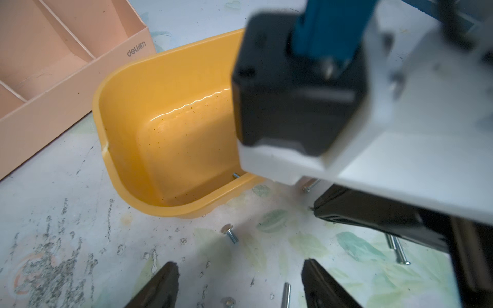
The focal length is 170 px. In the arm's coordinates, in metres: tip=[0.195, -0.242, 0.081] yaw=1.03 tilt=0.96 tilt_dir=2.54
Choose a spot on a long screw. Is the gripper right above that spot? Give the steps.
Long screw: at (285, 293)
Where the gripper would land: (235, 261)
Error right in the image ~ 0.044 m
Error up in the image ~ -0.023 m
Image right, in the arm's axes = (cos(yaw), sin(yaw)) = (cos(1.03), sin(1.03)) = (0.515, 0.857)
Image up, in the arm's axes = (-sin(yaw), cos(yaw)) = (-0.857, 0.515)
Move = error right * image right + error up * image up = 0.044 * (0.515, 0.857) + (-0.023) * (-0.857, 0.515) = (0.042, 0.026) m
Goal = tip + move = (0.195, -0.242) + (0.042, 0.026) = (0.237, -0.216) m
Distance to move = sqrt(0.042**2 + 0.026**2) = 0.049 m
Lined up (within 0.02 m)? 0.049 >= 0.02, so no
